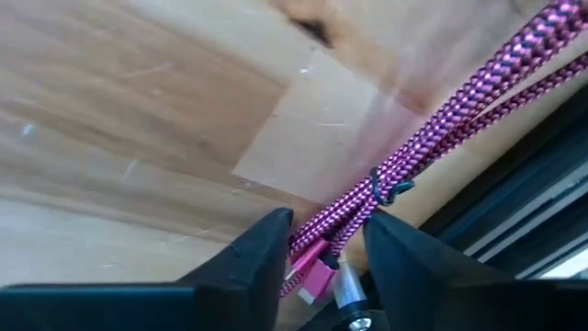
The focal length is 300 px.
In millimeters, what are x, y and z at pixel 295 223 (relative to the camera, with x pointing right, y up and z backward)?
(-1, -20, -101)

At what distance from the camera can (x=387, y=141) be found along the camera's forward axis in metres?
0.090

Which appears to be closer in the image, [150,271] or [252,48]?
[252,48]

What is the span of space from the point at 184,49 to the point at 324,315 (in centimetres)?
12.6

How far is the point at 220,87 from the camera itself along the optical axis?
71 millimetres

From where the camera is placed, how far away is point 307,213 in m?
0.101

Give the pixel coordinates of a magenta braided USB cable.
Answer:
(432, 138)

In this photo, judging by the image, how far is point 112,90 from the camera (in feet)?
0.217

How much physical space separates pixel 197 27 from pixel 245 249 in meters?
0.050

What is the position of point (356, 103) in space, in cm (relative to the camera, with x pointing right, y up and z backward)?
(1.5, 1.7, -8.0)

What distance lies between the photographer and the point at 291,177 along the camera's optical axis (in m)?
0.092

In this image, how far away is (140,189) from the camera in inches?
3.32

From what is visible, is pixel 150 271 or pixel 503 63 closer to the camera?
pixel 503 63

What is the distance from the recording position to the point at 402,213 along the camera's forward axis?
10.9 centimetres

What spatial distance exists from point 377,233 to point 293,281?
3.9cm

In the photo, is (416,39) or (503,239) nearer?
(416,39)

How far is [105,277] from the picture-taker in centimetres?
10.5
